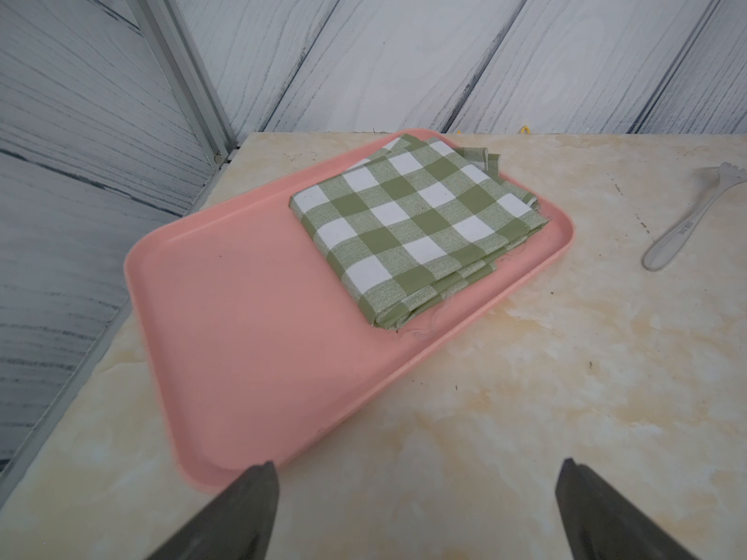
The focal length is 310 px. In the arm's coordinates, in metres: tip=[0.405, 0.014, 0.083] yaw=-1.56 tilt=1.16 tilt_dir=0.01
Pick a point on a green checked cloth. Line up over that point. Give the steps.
Green checked cloth: at (412, 222)
Going straight down, the gripper lands at: (409, 513)
Gap right in the picture ≈ 0.004 m
Gap up in the picture ≈ 0.182 m
Picture right, in the arm's axes = (cos(yaw), sin(yaw)) = (cos(-1.56), sin(-1.56)) = (0.011, -1.000)
Picture up, in the arm's axes = (-sin(yaw), cos(yaw)) = (1.000, 0.011)
Move = gap right · picture right + gap up · picture up = 0.004 · (0.011, -1.000) + 0.182 · (1.000, 0.011) = (0.182, -0.002) m
Target = tip + move = (0.405, 0.014) + (0.182, -0.002) = (0.587, 0.012) m
Length of the move = √(0.182² + (-0.002)²) = 0.182 m
Lined up already (within 0.02 m)? 0.182 ≥ 0.02, so no
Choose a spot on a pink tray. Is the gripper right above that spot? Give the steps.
Pink tray: at (268, 356)
Going straight down, the gripper lands at: (409, 513)
Gap right in the picture ≈ -0.089 m
Gap up in the picture ≈ 0.078 m
Picture right, in the arm's axes = (cos(yaw), sin(yaw)) = (cos(-1.56), sin(-1.56)) = (0.011, -1.000)
Picture up, in the arm's axes = (-sin(yaw), cos(yaw)) = (1.000, 0.011)
Move = gap right · picture right + gap up · picture up = -0.089 · (0.011, -1.000) + 0.078 · (1.000, 0.011) = (0.077, 0.090) m
Target = tip + move = (0.405, 0.014) + (0.077, 0.090) = (0.482, 0.104) m
Length of the move = √(0.077² + 0.090²) = 0.118 m
Lined up (within 0.02 m)? 0.118 ≥ 0.02, so no
